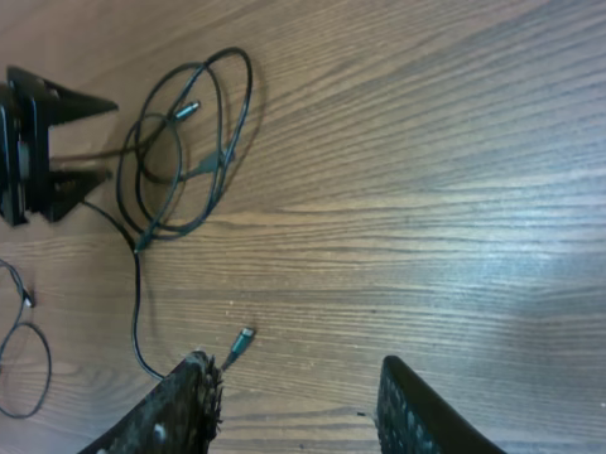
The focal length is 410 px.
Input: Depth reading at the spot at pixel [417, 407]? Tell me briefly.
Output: Looks like 69 mm.
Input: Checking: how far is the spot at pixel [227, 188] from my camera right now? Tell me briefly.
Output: Depth: 404 mm.
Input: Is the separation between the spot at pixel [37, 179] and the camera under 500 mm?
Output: Yes.
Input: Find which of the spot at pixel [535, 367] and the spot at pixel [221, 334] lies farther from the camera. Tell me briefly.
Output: It would be the spot at pixel [221, 334].
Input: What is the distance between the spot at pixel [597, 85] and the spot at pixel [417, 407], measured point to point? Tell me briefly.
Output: About 278 mm.
